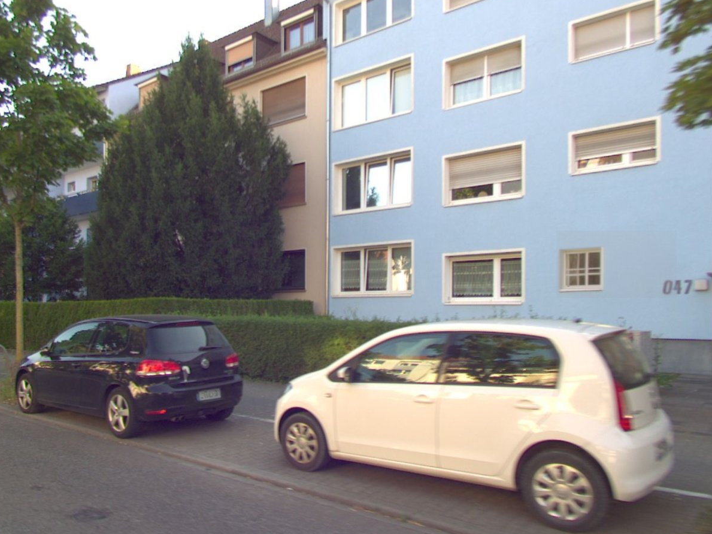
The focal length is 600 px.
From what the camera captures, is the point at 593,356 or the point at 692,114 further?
the point at 692,114

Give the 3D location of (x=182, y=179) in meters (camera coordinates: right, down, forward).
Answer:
(-5.10, -2.51, 17.23)

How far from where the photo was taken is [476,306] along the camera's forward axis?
17.2 meters

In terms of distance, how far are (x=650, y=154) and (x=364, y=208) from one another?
10.5 m

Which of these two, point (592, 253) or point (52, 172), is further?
point (592, 253)

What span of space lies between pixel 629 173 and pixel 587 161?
1.17 m

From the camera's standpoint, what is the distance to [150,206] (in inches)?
669

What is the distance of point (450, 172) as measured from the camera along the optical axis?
716 inches

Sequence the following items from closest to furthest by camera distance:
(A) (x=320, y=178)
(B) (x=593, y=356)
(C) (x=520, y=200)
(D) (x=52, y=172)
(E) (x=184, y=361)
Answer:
(B) (x=593, y=356)
(E) (x=184, y=361)
(D) (x=52, y=172)
(C) (x=520, y=200)
(A) (x=320, y=178)

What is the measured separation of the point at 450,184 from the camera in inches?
715

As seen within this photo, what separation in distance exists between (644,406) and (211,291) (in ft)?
49.9

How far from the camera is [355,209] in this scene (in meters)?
20.0

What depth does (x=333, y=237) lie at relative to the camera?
20.1m

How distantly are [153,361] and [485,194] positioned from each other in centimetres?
1276

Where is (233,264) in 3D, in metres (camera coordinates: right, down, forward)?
(-3.71, -0.09, 17.81)

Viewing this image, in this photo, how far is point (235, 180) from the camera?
18627mm

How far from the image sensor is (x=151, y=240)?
55.8 feet

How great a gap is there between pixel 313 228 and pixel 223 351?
1360 centimetres

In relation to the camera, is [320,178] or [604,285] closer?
[604,285]

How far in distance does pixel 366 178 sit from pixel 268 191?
10.5ft

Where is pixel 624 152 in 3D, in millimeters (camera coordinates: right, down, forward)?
(6408, -2653, 15676)

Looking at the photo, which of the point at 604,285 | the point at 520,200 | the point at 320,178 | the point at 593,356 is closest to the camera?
the point at 593,356

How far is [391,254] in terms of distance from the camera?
19207mm
